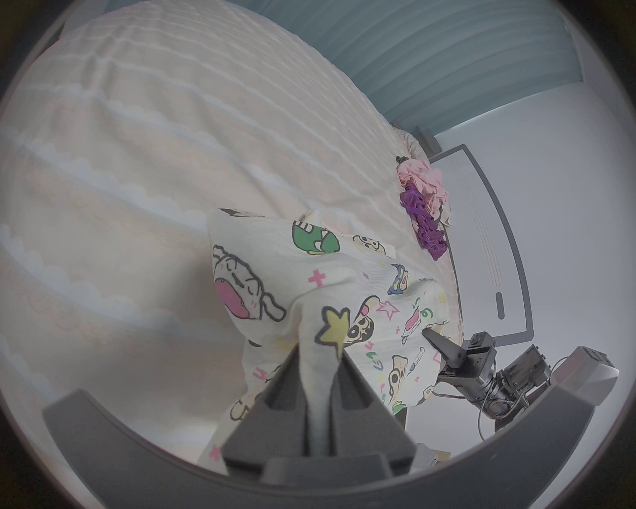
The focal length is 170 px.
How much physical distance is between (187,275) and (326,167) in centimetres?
23.7

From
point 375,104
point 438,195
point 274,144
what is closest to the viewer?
point 274,144

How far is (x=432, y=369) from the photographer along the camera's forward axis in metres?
0.161

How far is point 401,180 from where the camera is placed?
0.557 meters

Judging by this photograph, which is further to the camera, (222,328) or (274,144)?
(274,144)

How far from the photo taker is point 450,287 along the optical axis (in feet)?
2.610

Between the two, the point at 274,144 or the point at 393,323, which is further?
the point at 274,144

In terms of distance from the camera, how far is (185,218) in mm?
110

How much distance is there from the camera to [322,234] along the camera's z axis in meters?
0.123

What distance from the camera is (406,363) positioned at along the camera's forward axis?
0.137 meters

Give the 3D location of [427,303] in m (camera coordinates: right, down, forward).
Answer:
(0.139, 0.061, 0.190)

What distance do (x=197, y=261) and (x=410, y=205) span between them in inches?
22.27

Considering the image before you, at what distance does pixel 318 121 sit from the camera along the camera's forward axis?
283 mm

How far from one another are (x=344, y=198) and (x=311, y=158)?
79 millimetres

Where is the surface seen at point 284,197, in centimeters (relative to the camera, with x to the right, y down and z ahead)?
(-3.5, -6.3, 17.9)

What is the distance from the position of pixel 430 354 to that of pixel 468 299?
101.9 centimetres

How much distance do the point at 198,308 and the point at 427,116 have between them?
1984mm

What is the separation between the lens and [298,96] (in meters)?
0.268

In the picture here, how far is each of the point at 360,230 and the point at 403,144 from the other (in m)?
1.090

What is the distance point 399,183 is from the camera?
54.0cm

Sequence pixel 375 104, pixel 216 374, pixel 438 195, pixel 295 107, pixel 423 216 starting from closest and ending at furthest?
pixel 216 374, pixel 295 107, pixel 423 216, pixel 438 195, pixel 375 104

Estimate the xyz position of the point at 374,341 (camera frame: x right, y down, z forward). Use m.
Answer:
(0.046, 0.069, 0.125)

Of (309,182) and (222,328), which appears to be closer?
(222,328)
